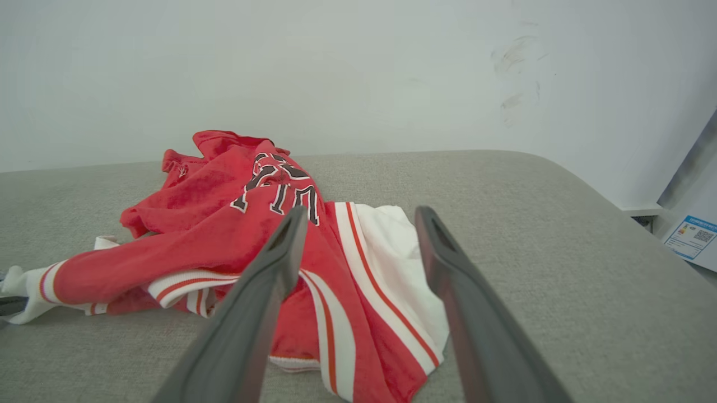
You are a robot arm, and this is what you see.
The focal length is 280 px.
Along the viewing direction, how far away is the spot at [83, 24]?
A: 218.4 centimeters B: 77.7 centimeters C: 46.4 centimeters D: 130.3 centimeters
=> C
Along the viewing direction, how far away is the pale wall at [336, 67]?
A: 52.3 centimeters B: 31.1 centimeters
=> A
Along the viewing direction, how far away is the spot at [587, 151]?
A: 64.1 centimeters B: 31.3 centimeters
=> A
